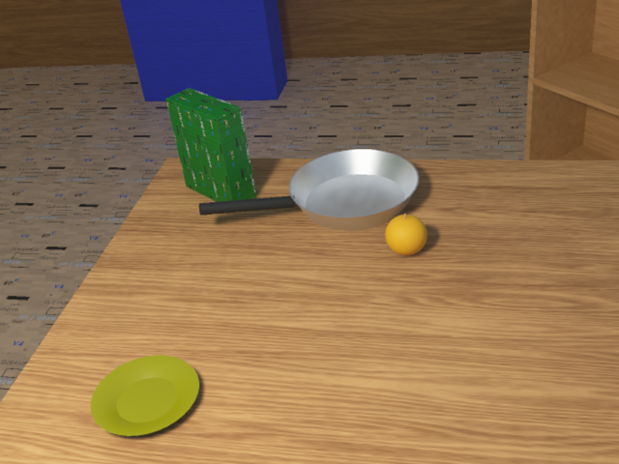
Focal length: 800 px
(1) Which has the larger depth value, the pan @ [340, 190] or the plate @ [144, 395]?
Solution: The pan.
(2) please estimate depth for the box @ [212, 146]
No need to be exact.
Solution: 5 feet.
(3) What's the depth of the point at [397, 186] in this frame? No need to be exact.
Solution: 5 feet.
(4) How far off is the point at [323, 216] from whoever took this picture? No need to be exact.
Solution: 5 feet.
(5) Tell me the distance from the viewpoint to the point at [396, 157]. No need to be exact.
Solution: 5 feet.
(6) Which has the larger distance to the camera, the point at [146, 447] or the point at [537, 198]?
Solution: The point at [537, 198].
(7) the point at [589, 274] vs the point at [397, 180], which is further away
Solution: The point at [397, 180].
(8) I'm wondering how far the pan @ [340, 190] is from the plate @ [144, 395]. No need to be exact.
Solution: 2 feet.
